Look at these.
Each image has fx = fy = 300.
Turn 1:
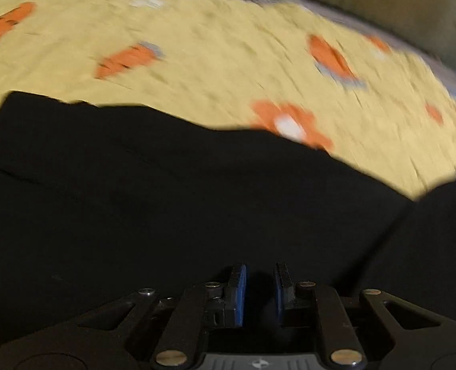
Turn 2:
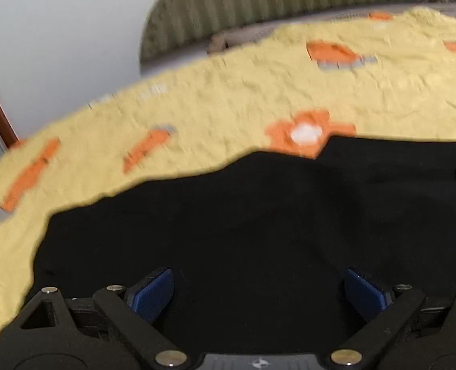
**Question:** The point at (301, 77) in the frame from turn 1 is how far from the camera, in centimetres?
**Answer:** 38.7 cm

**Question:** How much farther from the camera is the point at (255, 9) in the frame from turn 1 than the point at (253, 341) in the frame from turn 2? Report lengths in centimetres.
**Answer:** 45.8 cm

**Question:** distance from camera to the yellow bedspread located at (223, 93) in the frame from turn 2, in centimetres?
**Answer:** 44.2 cm

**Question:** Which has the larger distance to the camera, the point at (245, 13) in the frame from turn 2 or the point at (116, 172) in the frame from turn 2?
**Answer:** the point at (245, 13) in the frame from turn 2

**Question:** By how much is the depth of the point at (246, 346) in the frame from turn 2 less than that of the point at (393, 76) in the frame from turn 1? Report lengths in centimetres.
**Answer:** 43.9 cm

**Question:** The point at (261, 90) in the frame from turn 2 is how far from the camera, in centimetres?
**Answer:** 41.1 cm

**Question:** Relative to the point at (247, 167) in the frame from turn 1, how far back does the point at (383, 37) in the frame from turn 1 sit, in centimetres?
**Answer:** 102.3 cm

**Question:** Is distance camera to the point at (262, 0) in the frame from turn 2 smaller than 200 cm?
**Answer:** yes

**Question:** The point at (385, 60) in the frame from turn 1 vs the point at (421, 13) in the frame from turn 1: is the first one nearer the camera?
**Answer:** yes

